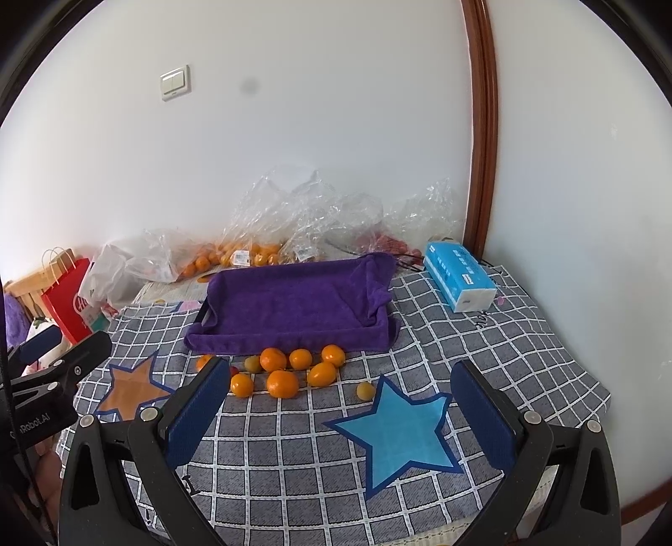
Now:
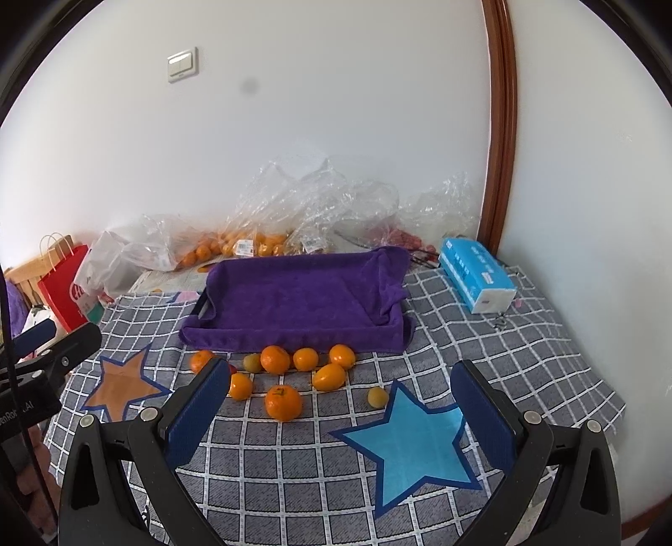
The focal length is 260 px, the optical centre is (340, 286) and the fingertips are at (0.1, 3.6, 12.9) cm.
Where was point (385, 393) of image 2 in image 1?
[372, 387]
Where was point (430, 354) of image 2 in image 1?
[414, 351]
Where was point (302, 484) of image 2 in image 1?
[300, 469]
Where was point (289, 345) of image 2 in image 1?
[285, 347]
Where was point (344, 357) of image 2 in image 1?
[335, 356]
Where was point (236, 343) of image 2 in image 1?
[237, 347]
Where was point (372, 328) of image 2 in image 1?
[360, 329]
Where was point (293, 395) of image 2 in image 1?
[290, 391]
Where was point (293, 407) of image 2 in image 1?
[290, 402]
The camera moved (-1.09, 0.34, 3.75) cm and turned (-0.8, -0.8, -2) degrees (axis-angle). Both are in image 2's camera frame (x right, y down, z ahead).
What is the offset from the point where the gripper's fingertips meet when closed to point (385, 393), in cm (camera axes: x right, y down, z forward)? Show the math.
Match in image 1: (372, 387)
Lens distortion: too large to triangulate
Depth by eye: about 28.2 cm
Right of the camera: about 5.2 cm
Down from the camera: about 12.6 cm
Offset = (right, down, depth) - fingertips = (5.2, 12.6, 28.2) - (0.1, 3.6, 12.9) = (5.1, 9.0, 15.3) cm
If I closed now, would that point be between the fingertips? no
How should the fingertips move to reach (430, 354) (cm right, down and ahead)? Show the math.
Match in image 1: (414, 351)
Lens distortion: too large to triangulate
Depth by eye: about 32.3 cm
Right of the camera: about 12.0 cm
Down from the camera: about 9.1 cm
Offset = (right, down, depth) - fingertips = (12.0, 9.1, 32.3) - (0.1, 3.6, 12.9) = (11.9, 5.5, 19.4) cm
If I closed now, would that point be between the fingertips? no
